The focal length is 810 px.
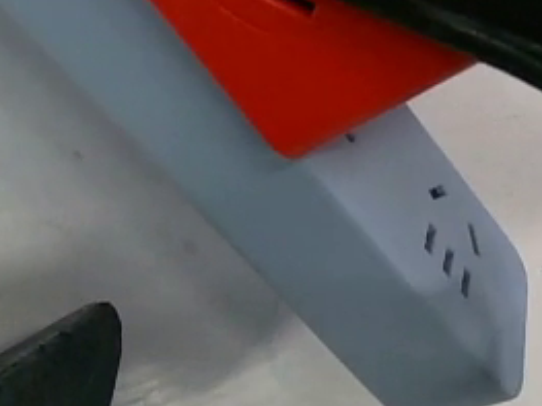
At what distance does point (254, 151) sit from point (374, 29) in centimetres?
3.5

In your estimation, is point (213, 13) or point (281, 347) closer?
point (213, 13)

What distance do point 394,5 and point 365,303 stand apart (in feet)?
0.214

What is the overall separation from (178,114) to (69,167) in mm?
54

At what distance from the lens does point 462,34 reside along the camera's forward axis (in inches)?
3.59

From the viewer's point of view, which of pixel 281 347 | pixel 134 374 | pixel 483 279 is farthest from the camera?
pixel 281 347

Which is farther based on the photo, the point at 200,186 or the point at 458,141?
the point at 458,141

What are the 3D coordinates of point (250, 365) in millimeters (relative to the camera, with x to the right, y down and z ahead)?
(-4, 39, 198)

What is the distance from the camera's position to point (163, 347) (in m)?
0.185

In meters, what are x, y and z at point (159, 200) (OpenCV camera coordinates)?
(-0.025, -0.001, 0.188)

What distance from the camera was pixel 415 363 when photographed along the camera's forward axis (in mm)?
149

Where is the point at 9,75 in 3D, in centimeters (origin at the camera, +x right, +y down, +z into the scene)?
(-5.2, -2.6, 17.0)

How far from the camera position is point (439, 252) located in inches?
5.93

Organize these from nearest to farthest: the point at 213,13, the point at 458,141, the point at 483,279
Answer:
the point at 213,13 → the point at 483,279 → the point at 458,141

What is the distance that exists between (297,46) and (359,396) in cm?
13.4

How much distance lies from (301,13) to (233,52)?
12 mm

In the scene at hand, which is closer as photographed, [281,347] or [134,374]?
[134,374]

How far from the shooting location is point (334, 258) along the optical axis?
139 mm

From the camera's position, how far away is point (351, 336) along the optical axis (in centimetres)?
14.8

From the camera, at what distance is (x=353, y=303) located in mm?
144

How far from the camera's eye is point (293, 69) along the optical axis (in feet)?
0.360

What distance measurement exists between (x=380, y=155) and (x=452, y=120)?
0.113m

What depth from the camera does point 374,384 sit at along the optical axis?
15.3 centimetres
